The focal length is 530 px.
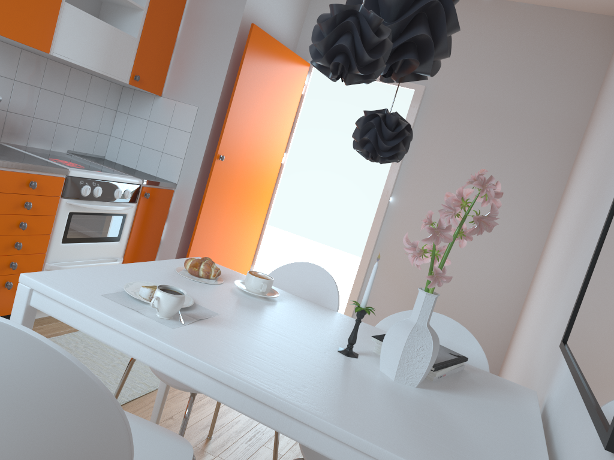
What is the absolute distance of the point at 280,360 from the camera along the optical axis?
4.15 feet

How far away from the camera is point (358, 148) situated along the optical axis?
5.11 ft

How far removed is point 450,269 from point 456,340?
2.15 metres

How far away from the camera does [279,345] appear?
1.36 metres

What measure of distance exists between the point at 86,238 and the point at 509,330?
9.43 feet

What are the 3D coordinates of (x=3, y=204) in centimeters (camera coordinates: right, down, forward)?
(-135, -9, 250)

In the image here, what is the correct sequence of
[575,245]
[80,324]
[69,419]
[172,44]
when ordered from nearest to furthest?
[69,419]
[80,324]
[575,245]
[172,44]

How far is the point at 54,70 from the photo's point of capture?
3.31 metres

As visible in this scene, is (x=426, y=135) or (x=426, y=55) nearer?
(x=426, y=55)

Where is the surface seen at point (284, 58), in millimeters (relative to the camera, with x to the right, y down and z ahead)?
(-49, -1215, 3905)

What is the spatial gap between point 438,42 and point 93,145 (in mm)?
3065

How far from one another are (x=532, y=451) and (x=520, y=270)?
276cm

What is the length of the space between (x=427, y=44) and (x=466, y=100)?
9.10 ft

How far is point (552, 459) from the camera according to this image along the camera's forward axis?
49.4 inches

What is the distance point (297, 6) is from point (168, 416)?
10.4 ft

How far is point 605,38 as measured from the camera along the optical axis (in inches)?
139

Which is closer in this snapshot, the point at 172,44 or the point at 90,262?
the point at 90,262

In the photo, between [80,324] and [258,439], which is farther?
[258,439]

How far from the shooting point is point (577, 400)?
3.97 ft

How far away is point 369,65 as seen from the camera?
1091 mm

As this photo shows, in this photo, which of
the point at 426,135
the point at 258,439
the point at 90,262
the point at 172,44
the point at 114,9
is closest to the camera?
the point at 258,439

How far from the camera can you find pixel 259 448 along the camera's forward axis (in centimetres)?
232

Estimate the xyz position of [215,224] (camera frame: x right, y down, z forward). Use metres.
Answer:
(-0.54, 0.01, 3.80)
